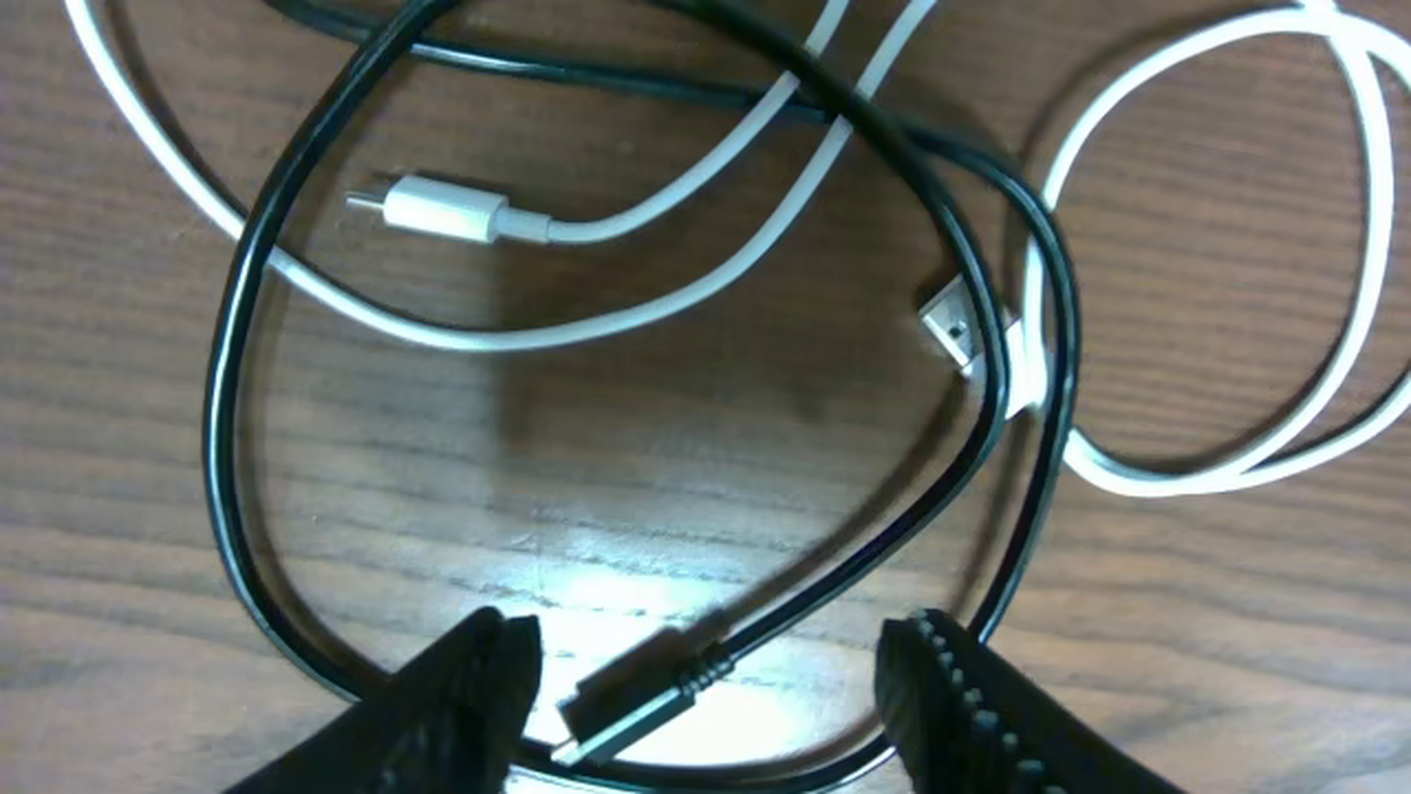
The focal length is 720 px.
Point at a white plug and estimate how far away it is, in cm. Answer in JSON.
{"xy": [424, 206], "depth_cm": 11.2}
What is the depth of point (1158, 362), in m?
0.139
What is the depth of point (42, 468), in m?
0.118
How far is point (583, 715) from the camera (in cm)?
13.6
